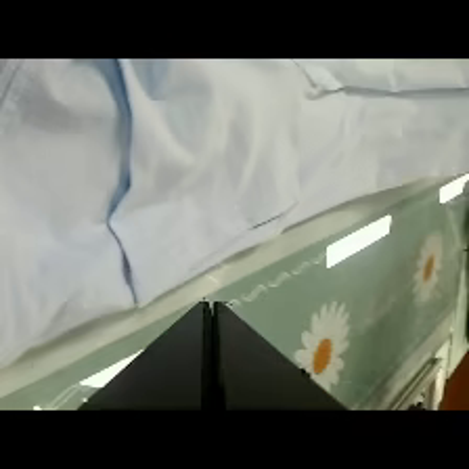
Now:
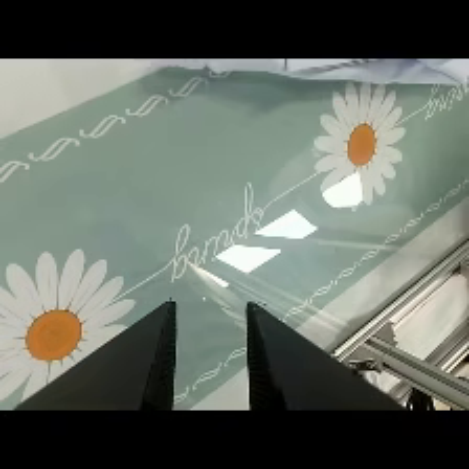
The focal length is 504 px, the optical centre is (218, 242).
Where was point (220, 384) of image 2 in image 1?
out of view
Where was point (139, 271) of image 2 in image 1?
out of view
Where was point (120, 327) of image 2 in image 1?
out of view
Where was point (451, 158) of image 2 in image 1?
[371, 365]
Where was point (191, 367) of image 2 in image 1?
out of view
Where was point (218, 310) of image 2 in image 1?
out of view
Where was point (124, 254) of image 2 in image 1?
out of view
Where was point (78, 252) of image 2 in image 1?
out of view
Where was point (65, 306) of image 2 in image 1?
out of view
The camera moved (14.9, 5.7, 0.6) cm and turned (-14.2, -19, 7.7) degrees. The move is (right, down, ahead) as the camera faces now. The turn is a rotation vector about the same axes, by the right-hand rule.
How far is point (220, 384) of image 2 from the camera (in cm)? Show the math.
In image 1: out of view, so can't triangulate
Depth by eye ≈ 43.8 cm
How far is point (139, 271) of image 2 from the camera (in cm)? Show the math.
In image 1: out of view, so can't triangulate
Depth by eye ≈ 36.5 cm
